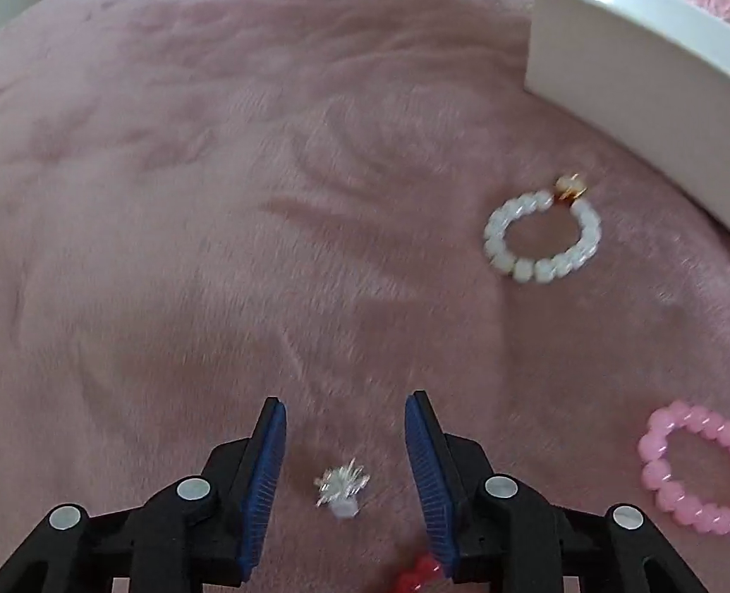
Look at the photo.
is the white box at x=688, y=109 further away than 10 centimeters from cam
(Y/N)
Y.
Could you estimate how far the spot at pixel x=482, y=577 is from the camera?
It's about 7 centimeters away.
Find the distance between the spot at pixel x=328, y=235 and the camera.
I'd say 21 centimeters.
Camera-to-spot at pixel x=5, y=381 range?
Approximately 15 centimeters.
